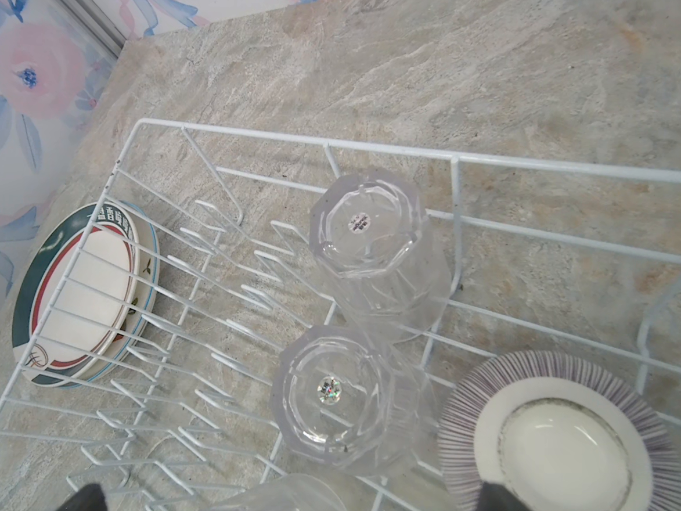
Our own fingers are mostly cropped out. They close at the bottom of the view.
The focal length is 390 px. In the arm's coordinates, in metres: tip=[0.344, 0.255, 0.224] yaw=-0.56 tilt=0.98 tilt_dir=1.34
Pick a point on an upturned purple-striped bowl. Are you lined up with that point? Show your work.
Upturned purple-striped bowl: at (560, 459)
Where the gripper would land if it went straight down: (422, 485)
Gap right in the picture ~ 0.073 m
Gap up in the picture ~ 0.012 m
Picture right, in the arm's axes = (cos(yaw), sin(yaw)) = (cos(-0.56), sin(-0.56)) = (0.847, -0.531)
Picture up, in the arm's axes = (-sin(yaw), cos(yaw)) = (0.531, 0.847)
Move = gap right * picture right + gap up * picture up = 0.073 * (0.847, -0.531) + 0.012 * (0.531, 0.847) = (0.068, -0.029) m
New position = tip + move = (0.344, 0.255) + (0.068, -0.029) = (0.412, 0.226) m
Distance to move = sqrt(0.068**2 + (-0.029)**2) = 0.074 m
Lined up (within 0.02 m)? 0.074 >= 0.02, so no
